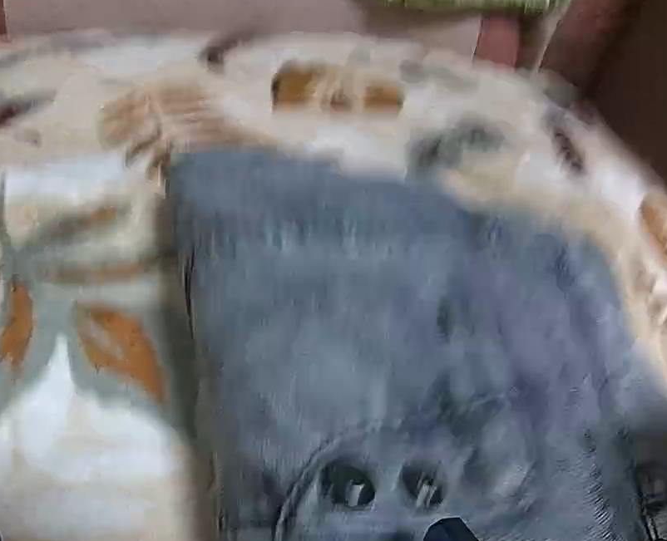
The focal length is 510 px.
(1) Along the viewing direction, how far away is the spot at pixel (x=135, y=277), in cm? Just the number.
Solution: 20.4
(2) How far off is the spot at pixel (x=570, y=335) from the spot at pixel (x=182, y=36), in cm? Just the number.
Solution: 47.5
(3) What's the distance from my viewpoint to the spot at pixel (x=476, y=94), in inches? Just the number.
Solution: 21.2
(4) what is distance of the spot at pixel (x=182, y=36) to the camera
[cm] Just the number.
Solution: 49.2
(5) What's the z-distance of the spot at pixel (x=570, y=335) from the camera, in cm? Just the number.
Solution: 18.8
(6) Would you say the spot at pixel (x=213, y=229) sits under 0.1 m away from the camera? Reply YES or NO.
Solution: NO
